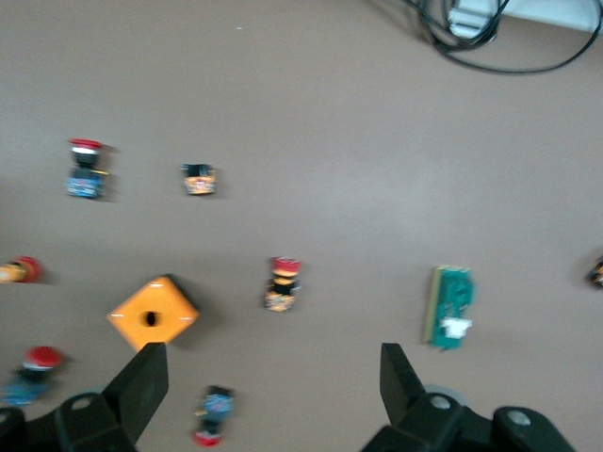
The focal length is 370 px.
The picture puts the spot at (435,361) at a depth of 22.4 inches.
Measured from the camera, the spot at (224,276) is 21.2 inches away.
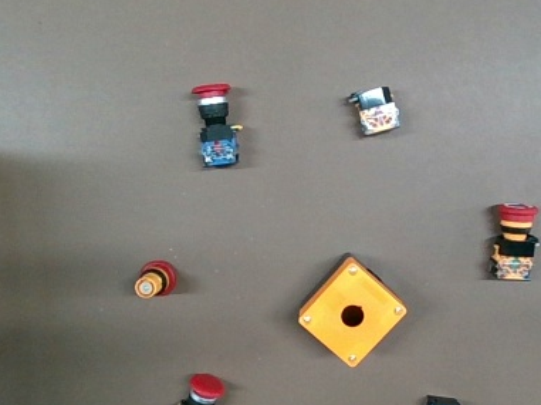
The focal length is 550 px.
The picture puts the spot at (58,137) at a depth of 22.8 inches.
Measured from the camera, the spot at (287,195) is 22.3 inches away.
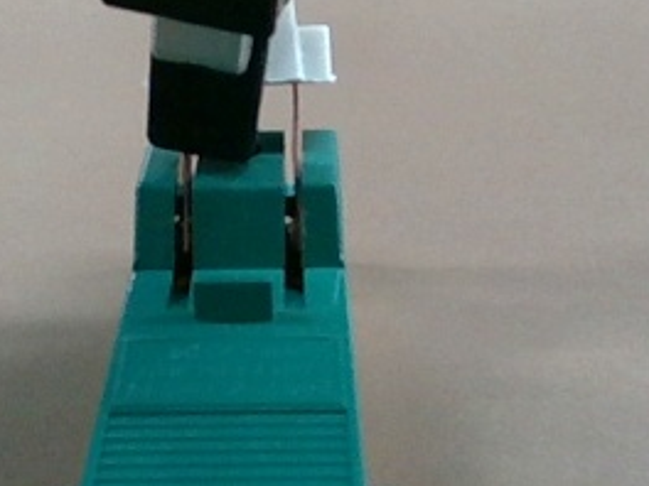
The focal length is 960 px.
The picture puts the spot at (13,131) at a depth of 12.9 inches.
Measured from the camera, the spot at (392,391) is 8.1 inches away.
